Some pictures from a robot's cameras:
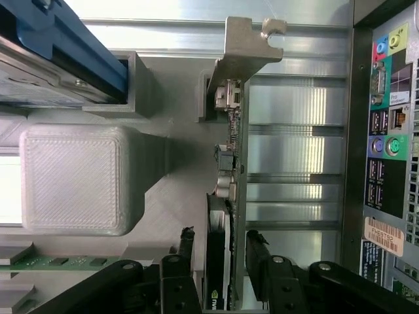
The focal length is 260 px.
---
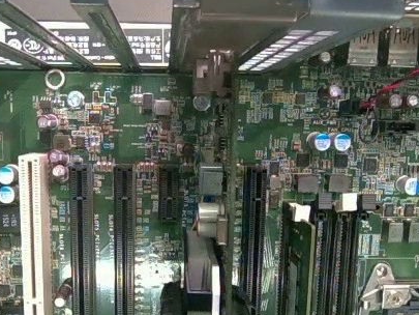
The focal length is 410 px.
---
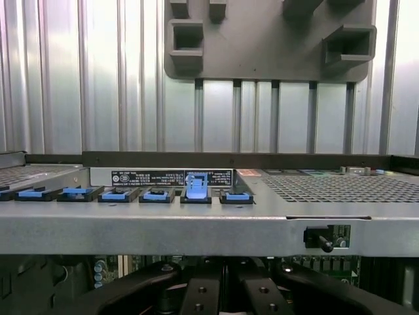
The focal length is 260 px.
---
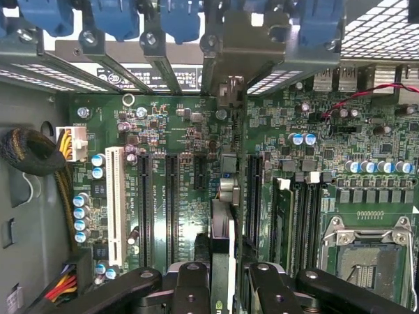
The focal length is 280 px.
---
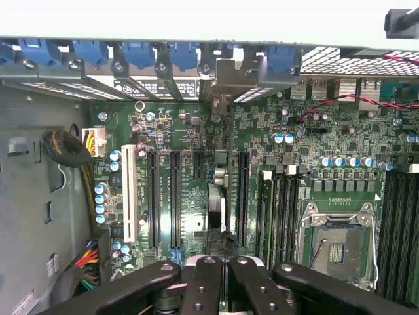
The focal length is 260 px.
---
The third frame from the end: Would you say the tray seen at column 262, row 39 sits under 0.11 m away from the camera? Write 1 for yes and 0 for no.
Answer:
0
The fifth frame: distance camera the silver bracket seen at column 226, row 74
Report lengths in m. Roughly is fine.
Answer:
0.12
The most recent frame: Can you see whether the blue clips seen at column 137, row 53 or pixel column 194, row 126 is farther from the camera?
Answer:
pixel column 194, row 126
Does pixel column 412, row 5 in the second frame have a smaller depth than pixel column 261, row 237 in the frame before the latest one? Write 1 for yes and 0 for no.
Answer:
1
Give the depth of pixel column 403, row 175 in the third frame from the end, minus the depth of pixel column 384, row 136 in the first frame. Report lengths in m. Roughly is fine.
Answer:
0.05
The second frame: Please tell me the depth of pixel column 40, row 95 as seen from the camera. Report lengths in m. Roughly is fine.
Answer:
0.18
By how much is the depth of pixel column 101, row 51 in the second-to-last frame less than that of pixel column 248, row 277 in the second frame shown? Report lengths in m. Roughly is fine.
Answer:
0.10
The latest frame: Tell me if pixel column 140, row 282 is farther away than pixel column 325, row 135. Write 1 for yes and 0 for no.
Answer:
0
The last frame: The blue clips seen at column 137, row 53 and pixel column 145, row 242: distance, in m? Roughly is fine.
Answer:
0.18
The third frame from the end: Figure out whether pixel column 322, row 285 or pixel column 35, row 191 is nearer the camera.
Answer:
pixel column 322, row 285
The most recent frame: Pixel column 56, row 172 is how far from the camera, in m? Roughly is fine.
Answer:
0.19
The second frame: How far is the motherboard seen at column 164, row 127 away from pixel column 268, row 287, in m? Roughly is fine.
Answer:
0.09
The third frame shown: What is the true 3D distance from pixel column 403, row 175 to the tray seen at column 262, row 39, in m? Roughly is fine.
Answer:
0.18
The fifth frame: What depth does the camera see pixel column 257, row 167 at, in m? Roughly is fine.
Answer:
0.24
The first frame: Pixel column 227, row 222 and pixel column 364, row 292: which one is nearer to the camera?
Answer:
pixel column 364, row 292
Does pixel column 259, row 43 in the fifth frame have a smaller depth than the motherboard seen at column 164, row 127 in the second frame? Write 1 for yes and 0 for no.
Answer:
1
